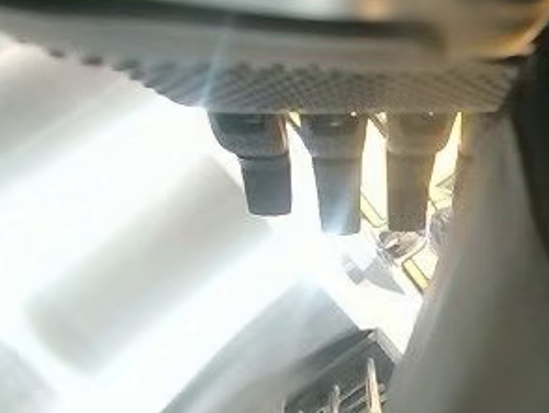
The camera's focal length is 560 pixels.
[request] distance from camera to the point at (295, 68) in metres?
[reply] 0.077 m from the camera.
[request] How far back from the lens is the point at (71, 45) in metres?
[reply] 0.075 m.
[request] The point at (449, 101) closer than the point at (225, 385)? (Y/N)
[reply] Y
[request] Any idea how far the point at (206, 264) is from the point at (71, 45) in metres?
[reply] Best guess: 0.377 m.
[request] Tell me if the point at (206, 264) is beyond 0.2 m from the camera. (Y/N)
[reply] Y
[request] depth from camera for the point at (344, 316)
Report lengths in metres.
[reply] That's 0.432 m.
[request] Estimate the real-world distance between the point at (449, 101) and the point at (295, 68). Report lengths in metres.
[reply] About 0.026 m apart.
